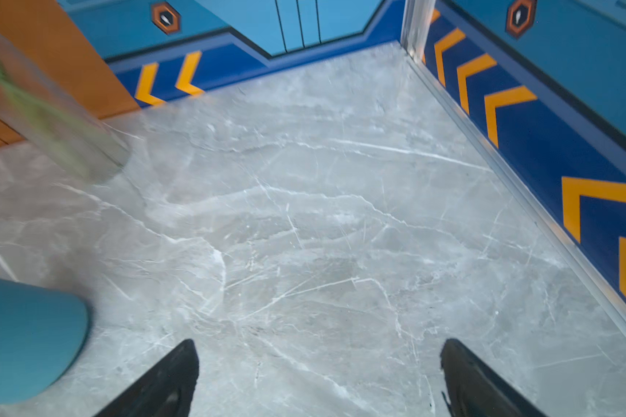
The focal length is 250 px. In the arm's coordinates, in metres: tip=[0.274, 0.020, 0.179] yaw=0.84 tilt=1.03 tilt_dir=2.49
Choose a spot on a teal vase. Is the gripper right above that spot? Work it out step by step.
Teal vase: pixel (33, 321)
Where the gripper would land: (340, 364)
Error right in the image ≈ -0.283 m
Error up in the image ≈ 0.035 m
Image right, in the arm's axes = (cos(yaw), sin(yaw)) = (cos(0.84), sin(0.84)) = (0.667, 0.745)
Image up, in the arm's axes = (-sin(yaw), cos(yaw)) = (-0.745, 0.667)
Move = error right × image right + error up × image up = -0.283 × (0.667, 0.745) + 0.035 × (-0.745, 0.667) = (-0.215, -0.187) m
Goal = tip + move = (0.274, 0.020) + (-0.215, -0.187) = (0.059, -0.167) m
Distance to move = √((-0.215)² + (-0.187)²) = 0.285 m
Lined up (within 0.02 m)? 0.285 ≥ 0.02, so no
